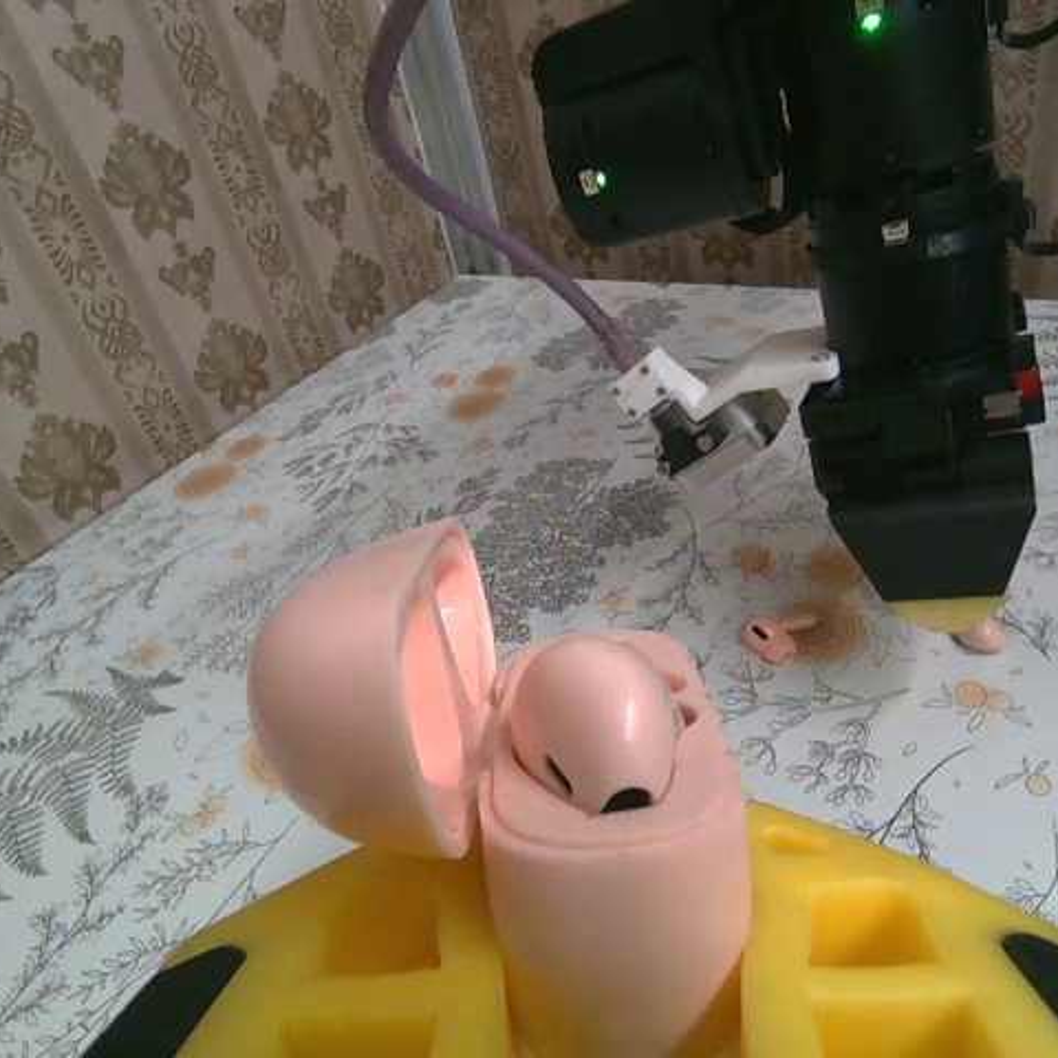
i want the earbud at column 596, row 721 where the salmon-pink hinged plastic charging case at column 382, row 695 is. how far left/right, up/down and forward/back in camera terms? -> Left: 0.5 inches, then up: 0.1 inches, then back: 0.2 inches.
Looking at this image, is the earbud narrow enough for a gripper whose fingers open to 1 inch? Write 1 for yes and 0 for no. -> 1
